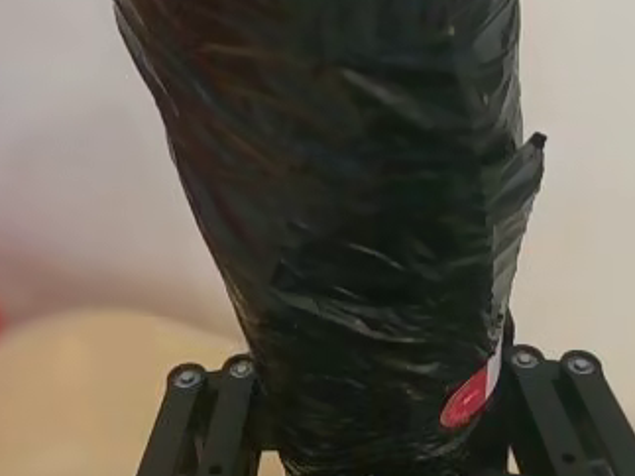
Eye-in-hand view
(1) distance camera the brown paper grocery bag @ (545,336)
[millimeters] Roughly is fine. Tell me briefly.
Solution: I can't spot any brown paper grocery bag.
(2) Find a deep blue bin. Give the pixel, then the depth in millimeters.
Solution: The camera can't see the deep blue bin from here.
